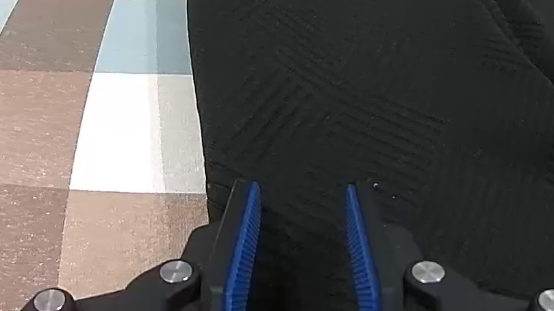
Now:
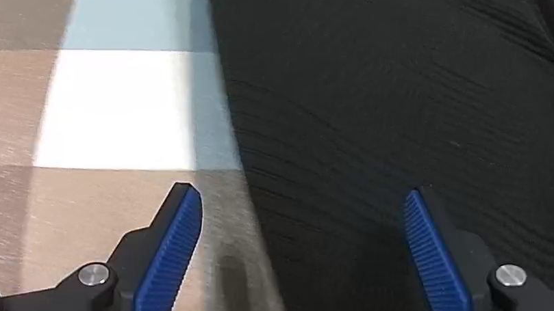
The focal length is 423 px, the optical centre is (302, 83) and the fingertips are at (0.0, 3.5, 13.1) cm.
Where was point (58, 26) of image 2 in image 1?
[89, 48]
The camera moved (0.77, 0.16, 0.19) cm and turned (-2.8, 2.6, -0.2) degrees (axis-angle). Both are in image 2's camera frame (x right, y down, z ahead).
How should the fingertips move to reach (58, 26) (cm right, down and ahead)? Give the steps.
In image 1: (89, 48)
Lens distortion: too large to triangulate
Depth by eye ≈ 21.0 cm
Right of the camera ≈ -13.9 cm
Down from the camera ≈ -3.3 cm
Offset = (right, down, depth) - fingertips = (-13.9, -3.3, 21.0) - (0.0, 3.5, 13.1) = (-13.9, -6.8, 7.9) cm
Between the fingers? no
